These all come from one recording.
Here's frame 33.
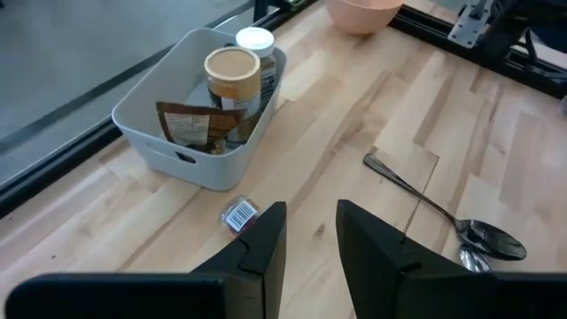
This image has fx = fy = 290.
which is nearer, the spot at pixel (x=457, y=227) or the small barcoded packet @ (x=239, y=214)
the small barcoded packet @ (x=239, y=214)
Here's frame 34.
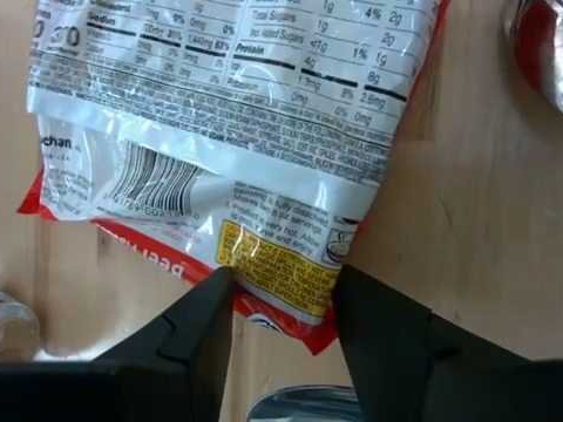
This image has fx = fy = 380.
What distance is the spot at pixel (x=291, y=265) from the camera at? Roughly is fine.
10 cm
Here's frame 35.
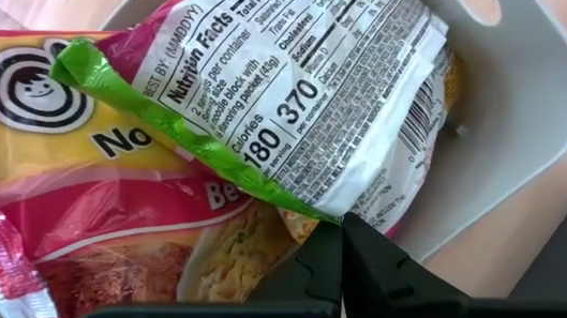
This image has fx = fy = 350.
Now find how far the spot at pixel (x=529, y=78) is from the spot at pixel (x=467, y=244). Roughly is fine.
11 cm
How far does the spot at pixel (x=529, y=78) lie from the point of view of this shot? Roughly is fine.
11 cm
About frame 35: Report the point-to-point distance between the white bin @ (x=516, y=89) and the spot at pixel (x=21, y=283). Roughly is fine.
15 cm
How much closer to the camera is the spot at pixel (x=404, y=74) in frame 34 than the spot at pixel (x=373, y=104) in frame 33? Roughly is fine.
37 cm
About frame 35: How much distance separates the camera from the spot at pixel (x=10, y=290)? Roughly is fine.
8 cm
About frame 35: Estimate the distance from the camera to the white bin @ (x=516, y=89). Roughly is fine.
11 cm
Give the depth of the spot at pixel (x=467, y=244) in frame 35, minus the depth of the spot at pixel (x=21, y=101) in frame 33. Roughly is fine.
-134 cm
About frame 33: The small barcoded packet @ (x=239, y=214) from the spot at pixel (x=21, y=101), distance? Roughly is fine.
189 cm
